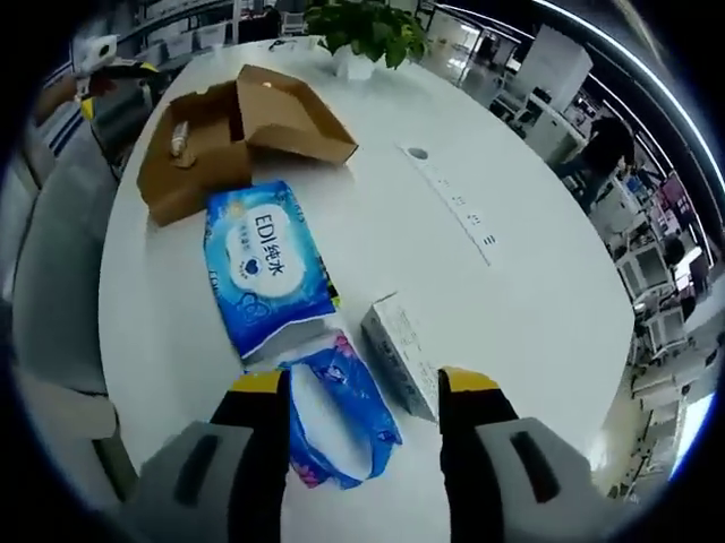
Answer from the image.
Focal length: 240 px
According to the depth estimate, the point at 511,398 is 22.8 cm from the camera.
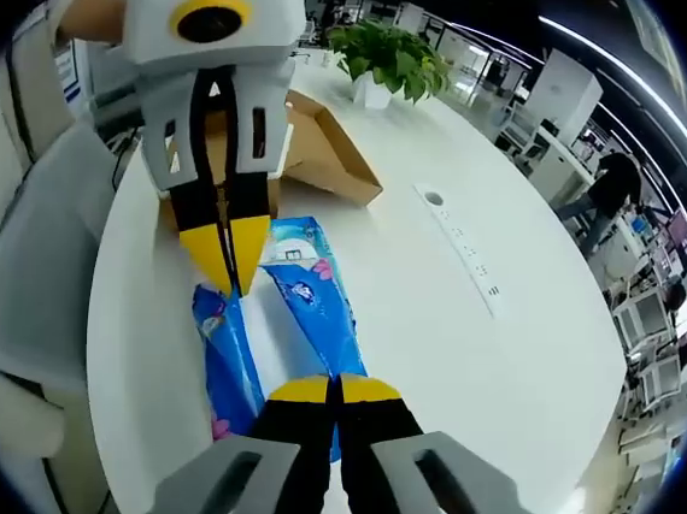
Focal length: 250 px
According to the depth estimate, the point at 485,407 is 25.0 cm from the camera.
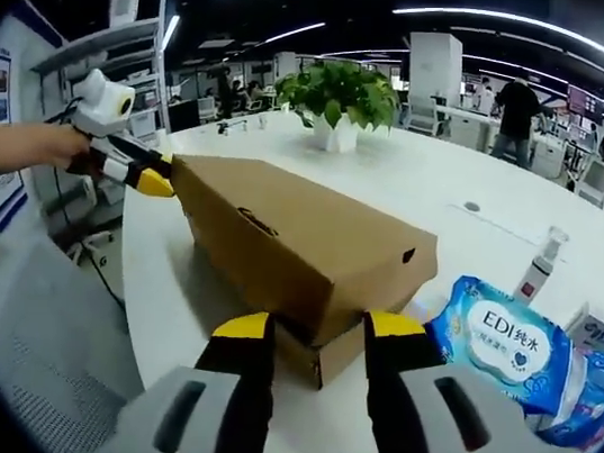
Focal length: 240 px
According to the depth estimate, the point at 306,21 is 373.7 cm from the camera.
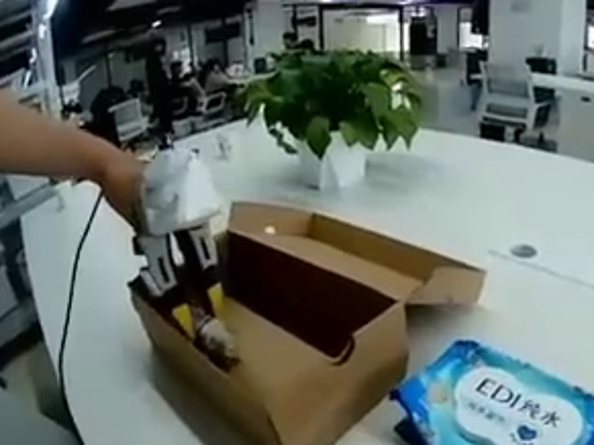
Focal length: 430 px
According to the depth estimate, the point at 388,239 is 56.0 cm from the camera.
